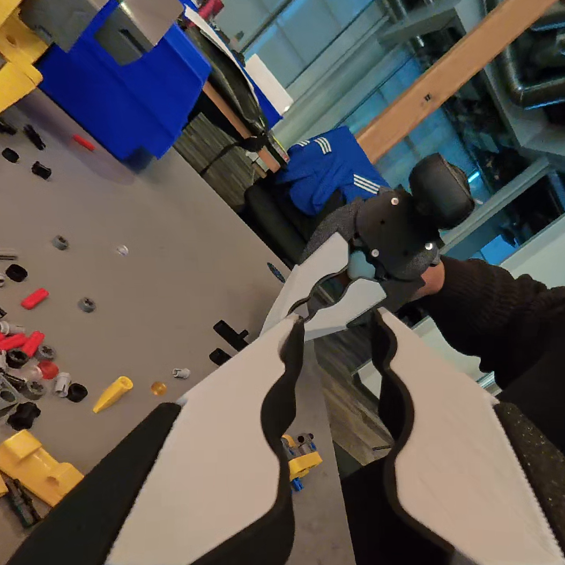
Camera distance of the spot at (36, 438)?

0.165m

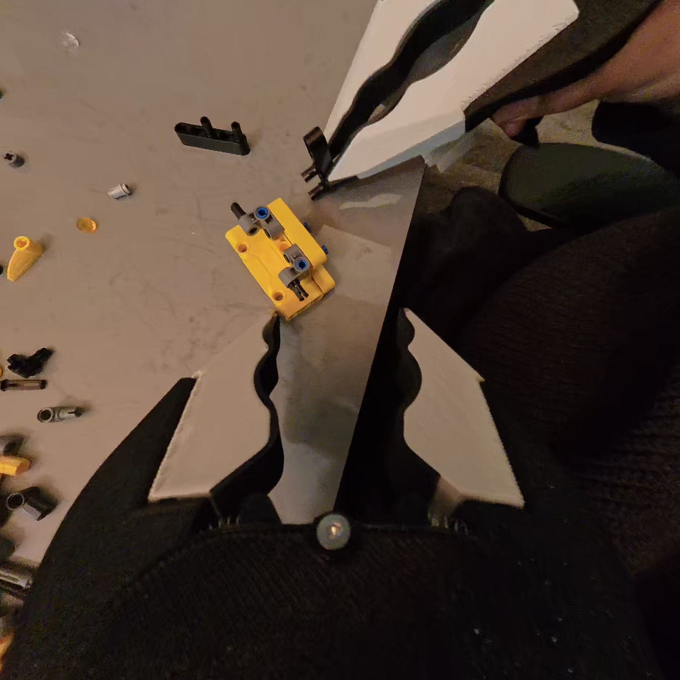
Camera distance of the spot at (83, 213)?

0.161m

